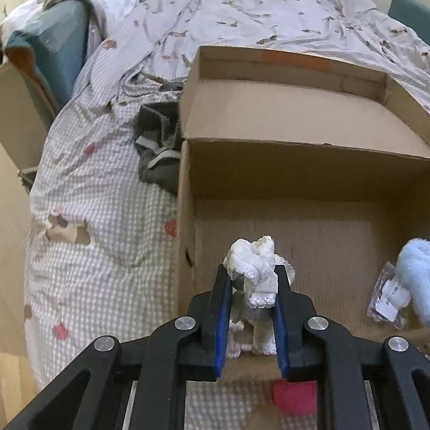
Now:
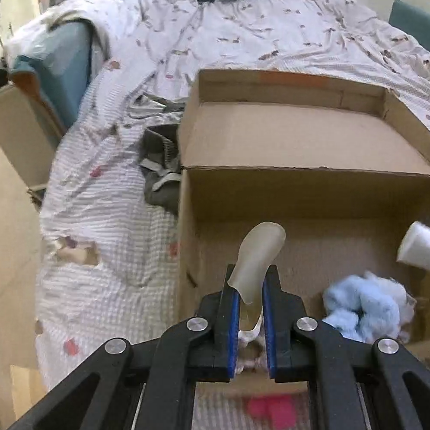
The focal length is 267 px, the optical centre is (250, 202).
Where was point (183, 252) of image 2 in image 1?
[181, 228]
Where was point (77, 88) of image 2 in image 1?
[72, 67]
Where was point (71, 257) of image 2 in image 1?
[62, 236]
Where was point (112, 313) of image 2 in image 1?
[104, 295]
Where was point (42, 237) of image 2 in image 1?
[32, 217]
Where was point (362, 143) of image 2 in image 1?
[364, 124]
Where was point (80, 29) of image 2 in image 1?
[78, 7]
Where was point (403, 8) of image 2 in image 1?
[403, 1]
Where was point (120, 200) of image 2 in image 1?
[114, 177]
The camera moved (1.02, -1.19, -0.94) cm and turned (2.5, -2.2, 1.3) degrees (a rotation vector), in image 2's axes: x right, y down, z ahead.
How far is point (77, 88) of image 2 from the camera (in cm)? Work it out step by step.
Same point in image 1: (72, 67)
Lens distortion: too large to triangulate
Depth ~ 42.6 cm
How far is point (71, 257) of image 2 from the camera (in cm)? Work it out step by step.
Same point in image 1: (62, 236)
Lens distortion: too large to triangulate
Depth ~ 29.3 cm
